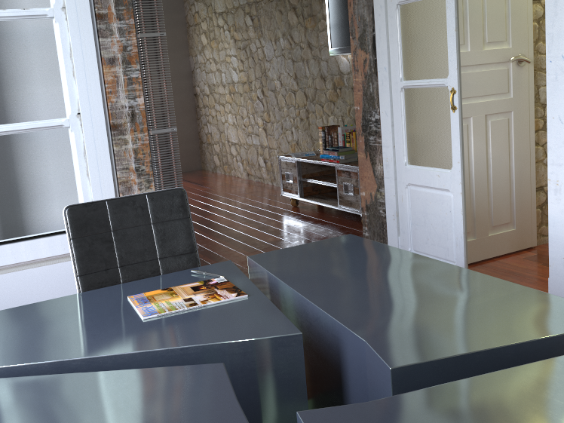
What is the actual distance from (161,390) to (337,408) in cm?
37

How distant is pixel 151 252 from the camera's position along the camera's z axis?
2.29 m

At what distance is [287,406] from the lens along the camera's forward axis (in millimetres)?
1654

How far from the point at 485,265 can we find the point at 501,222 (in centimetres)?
32

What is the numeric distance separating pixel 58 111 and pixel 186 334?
170 cm

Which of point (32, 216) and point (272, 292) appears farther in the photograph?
point (32, 216)

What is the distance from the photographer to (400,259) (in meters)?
2.16

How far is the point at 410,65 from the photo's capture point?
349 centimetres

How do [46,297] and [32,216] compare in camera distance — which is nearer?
[46,297]

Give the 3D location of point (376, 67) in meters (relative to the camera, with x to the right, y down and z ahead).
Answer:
(0.53, -0.81, 3.74)

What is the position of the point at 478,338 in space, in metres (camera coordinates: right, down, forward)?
(0.44, 0.28, 1.51)

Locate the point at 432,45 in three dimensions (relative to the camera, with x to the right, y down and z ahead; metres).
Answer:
(0.74, -0.82, 3.31)

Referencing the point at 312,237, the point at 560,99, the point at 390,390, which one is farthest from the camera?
the point at 312,237

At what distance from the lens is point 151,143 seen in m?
2.82

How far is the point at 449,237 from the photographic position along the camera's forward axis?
11.3ft

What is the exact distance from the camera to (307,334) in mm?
1896

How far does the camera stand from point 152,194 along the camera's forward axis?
2308mm

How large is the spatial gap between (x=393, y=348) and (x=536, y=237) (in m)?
3.30

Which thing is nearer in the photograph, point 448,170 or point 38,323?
point 38,323

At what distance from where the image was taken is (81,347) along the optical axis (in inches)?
64.8

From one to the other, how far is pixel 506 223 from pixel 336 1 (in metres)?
2.63

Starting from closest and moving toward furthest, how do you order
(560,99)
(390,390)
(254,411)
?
(390,390)
(254,411)
(560,99)

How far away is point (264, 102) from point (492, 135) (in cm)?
399
